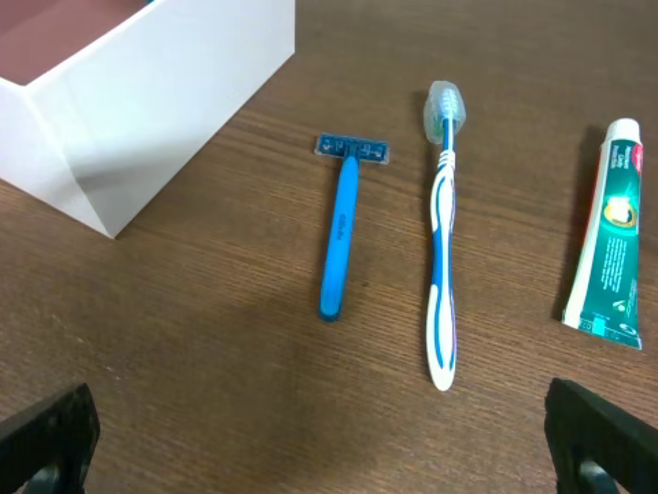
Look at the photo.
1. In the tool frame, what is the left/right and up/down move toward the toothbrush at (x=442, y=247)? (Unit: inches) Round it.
3 inches right, 1 inch down.
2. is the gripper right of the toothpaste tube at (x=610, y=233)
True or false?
False.
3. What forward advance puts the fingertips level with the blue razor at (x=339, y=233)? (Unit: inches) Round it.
5 inches.
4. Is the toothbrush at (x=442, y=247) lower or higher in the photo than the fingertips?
In the photo, the toothbrush at (x=442, y=247) appears higher than the fingertips.
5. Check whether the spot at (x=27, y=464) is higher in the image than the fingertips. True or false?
False.
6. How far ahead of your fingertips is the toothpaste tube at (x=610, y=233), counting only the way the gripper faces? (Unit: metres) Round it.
0.14 metres.
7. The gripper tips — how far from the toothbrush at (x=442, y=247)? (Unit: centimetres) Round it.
15 centimetres.
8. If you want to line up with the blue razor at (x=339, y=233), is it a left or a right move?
Right.
